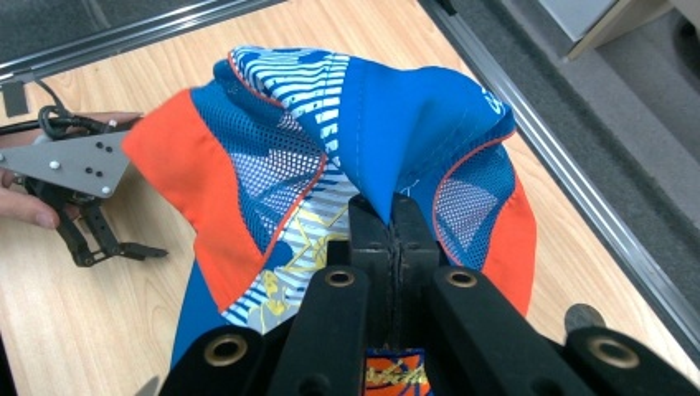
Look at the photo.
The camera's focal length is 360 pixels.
In this picture, how far from the camera is the surface at (53, 111), in cm?

27.8 cm.

What is the distance between the surface at (93, 334) and the surface at (654, 73), measured point to point, in cm?

182.2 cm.

Is the surface at (666, 35) nearer to the camera than the surface at (93, 334), or the other way round?

The surface at (93, 334).

Tell me the distance from the viewpoint to the surface at (654, 73). In cm, please.

134.5 cm.

